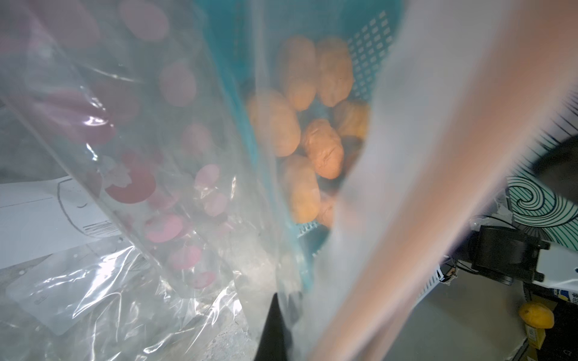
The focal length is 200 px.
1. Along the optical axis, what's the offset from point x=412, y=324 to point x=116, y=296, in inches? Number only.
-8
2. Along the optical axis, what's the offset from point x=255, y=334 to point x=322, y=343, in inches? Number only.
-9
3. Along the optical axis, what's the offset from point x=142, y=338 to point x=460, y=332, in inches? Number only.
10
